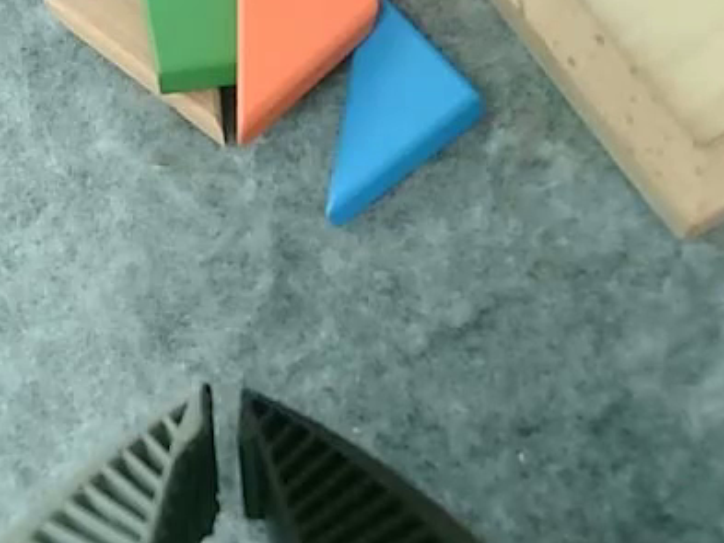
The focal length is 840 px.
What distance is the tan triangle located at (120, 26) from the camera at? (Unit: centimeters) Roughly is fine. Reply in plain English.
Roughly 15 centimetres.

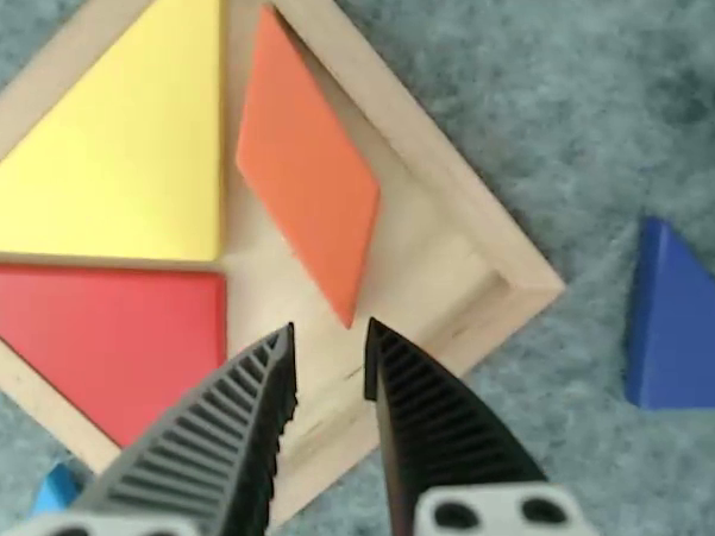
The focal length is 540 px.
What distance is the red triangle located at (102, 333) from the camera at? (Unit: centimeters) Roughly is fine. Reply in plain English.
Roughly 13 centimetres.

